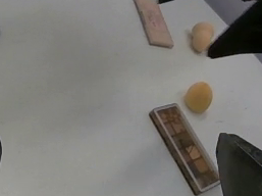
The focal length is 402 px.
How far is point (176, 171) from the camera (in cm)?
52.6
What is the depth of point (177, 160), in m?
0.534
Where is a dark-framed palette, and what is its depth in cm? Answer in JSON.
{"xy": [185, 147], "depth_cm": 55.3}
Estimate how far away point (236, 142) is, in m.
0.129
